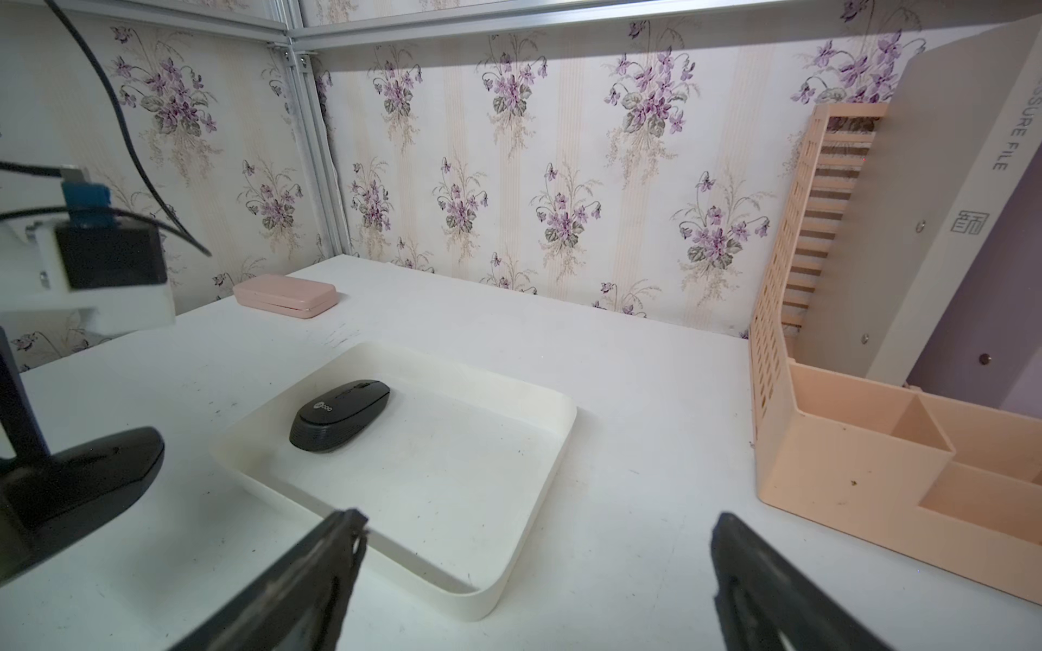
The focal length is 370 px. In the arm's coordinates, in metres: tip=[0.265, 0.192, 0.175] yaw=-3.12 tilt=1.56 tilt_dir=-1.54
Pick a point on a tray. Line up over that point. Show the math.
Tray: pixel (446, 473)
Where the gripper would land: below the image
Error right in the image ≈ -0.073 m
Error up in the image ≈ 0.168 m
Image right, in the arm's axes = (cos(yaw), sin(yaw)) = (cos(-3.12), sin(-3.12)) = (-1.000, -0.022)
Image up, in the arm's axes = (-sin(yaw), cos(yaw)) = (0.022, -1.000)
Move = error right × image right + error up × image up = -0.073 × (-1.000, -0.022) + 0.168 × (0.022, -1.000) = (0.077, -0.166) m
New position = tip + move = (0.265, 0.192) + (0.077, -0.166) = (0.342, 0.026) m
Distance to move = √(0.077² + (-0.166)²) = 0.183 m
Lined up before the move (within 0.02 m)? 0.183 ≥ 0.02, so no
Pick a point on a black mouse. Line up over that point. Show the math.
Black mouse: pixel (338, 414)
Where the gripper would land: below the image
Error right in the image ≈ -0.183 m
Error up in the image ≈ 0.208 m
Image right, in the arm's axes = (cos(yaw), sin(yaw)) = (cos(-3.12), sin(-3.12)) = (-1.000, -0.022)
Image up, in the arm's axes = (-sin(yaw), cos(yaw)) = (0.022, -1.000)
Move = error right × image right + error up × image up = -0.183 × (-1.000, -0.022) + 0.208 × (0.022, -1.000) = (0.188, -0.204) m
New position = tip + move = (0.265, 0.192) + (0.188, -0.204) = (0.453, -0.012) m
Distance to move = √(0.188² + (-0.204)²) = 0.277 m
Lined up before the move (within 0.02 m)? 0.277 ≥ 0.02, so no
